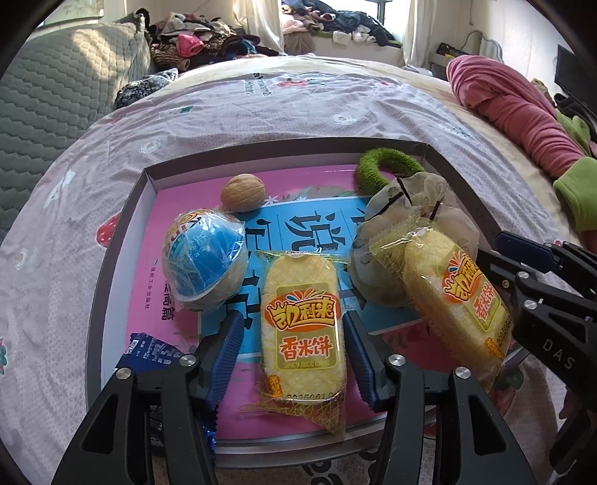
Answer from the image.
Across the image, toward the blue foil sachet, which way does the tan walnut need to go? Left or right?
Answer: left
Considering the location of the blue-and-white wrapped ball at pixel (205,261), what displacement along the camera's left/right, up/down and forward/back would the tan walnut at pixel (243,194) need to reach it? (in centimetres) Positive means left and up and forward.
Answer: (0.1, -4.7, -6.7)
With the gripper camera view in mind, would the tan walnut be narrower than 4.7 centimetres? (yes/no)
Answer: Yes
